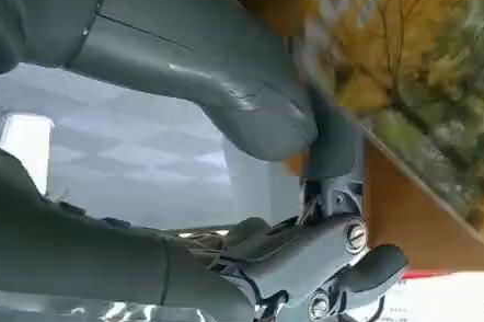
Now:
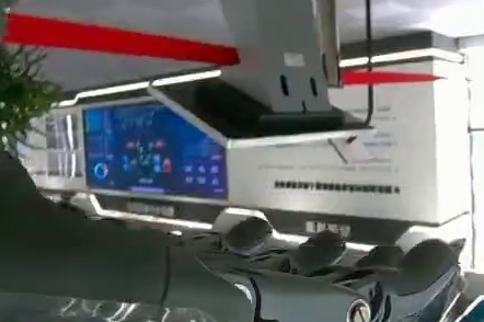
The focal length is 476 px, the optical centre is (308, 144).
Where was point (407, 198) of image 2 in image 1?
out of view
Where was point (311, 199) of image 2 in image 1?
out of view
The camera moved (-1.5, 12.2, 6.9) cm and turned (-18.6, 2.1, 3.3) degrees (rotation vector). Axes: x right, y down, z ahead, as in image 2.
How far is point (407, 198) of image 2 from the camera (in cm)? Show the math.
In image 1: out of view, so can't triangulate
Depth by eye ≈ 534.3 cm
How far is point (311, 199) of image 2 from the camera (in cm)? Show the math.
In image 1: out of view, so can't triangulate
Depth by eye ≈ 607.6 cm
